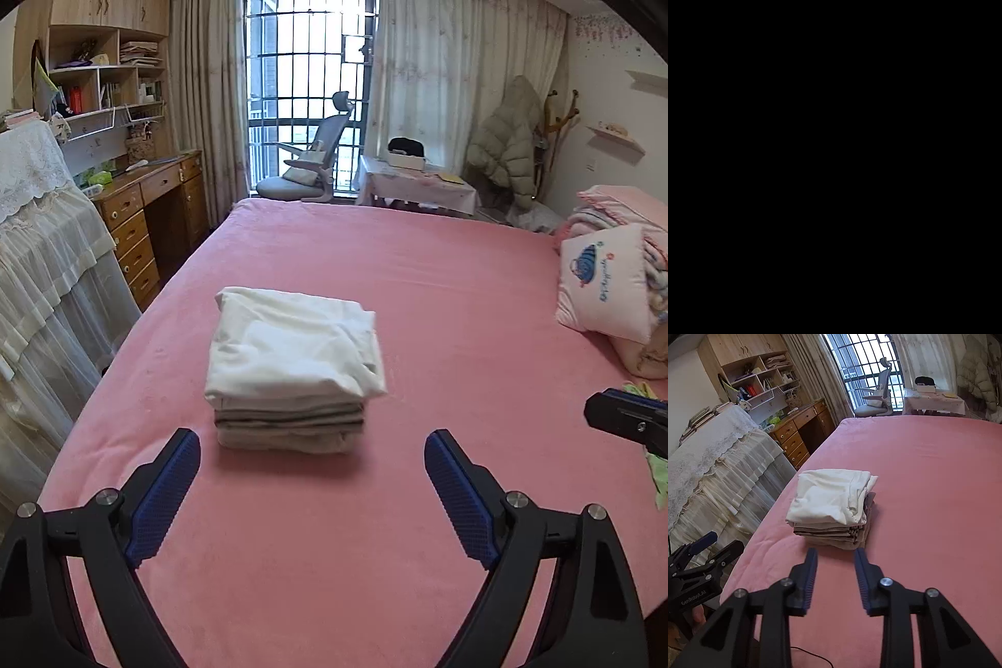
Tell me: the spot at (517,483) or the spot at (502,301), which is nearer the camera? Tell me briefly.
I'd say the spot at (517,483).

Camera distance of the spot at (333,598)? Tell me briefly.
It's 323 millimetres away.

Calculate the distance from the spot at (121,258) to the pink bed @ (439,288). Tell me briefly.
Roughly 1431 millimetres in a straight line.

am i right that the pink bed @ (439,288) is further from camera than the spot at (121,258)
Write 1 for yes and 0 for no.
0

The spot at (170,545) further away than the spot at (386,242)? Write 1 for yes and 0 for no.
0

